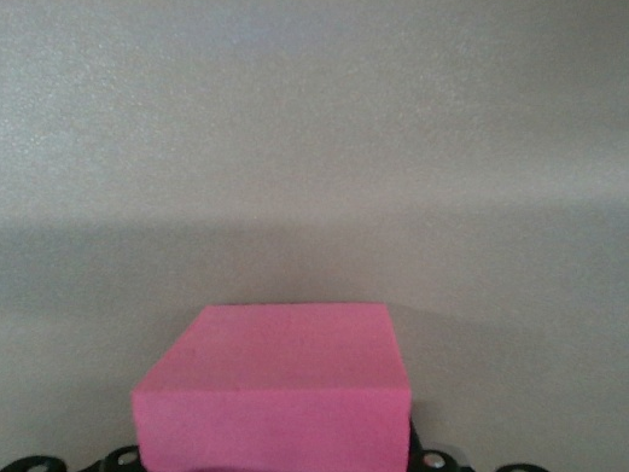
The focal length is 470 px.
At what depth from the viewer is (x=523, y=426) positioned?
159 millimetres

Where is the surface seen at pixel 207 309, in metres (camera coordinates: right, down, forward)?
(-0.035, 0.024, 0.152)

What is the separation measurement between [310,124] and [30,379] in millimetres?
132

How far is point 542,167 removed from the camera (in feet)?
0.483

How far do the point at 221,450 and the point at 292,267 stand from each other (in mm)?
68

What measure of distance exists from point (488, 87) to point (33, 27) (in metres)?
0.142

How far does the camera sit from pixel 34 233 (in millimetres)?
157

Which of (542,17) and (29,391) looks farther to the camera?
(29,391)

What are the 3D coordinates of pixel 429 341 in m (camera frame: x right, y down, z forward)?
(0.039, 0.036, 0.157)

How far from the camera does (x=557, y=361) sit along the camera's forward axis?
6.13 inches

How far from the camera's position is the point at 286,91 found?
0.484 ft

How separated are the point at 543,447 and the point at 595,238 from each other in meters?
0.075

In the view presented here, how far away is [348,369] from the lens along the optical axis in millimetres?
104

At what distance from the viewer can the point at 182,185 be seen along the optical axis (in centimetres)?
15.3

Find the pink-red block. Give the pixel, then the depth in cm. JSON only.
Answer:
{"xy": [273, 406], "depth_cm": 9.6}

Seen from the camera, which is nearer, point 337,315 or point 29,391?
point 337,315

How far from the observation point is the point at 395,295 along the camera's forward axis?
155mm
